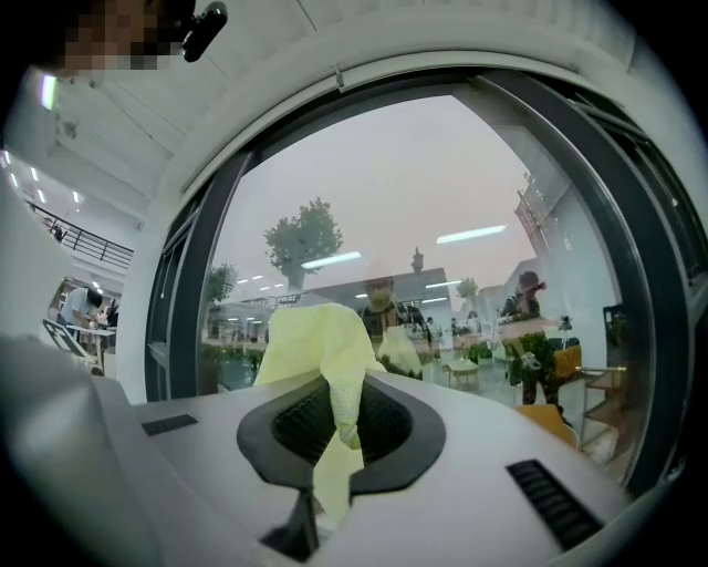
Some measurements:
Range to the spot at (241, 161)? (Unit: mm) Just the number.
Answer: 877
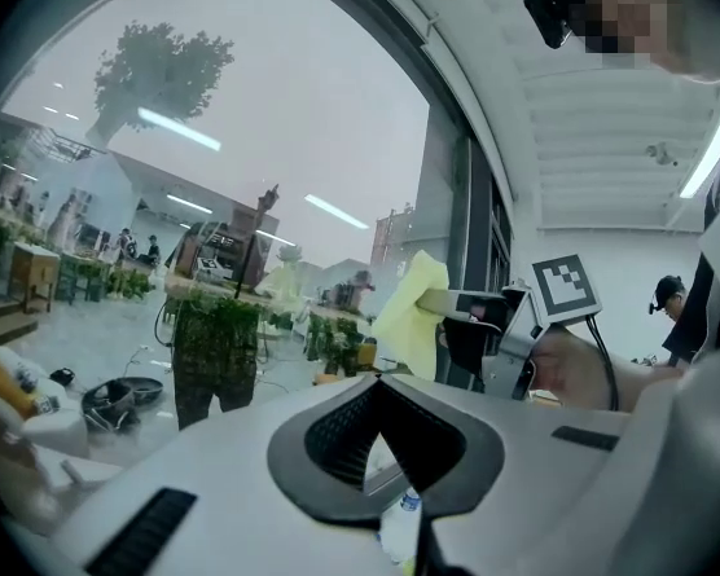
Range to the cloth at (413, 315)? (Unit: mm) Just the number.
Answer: 224
